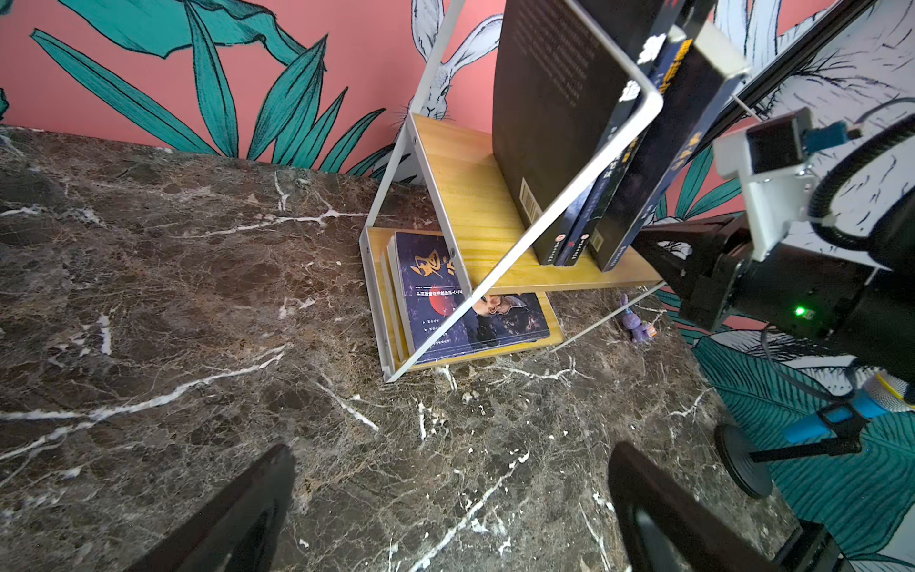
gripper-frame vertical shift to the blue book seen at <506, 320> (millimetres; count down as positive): 151
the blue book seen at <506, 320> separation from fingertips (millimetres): 338
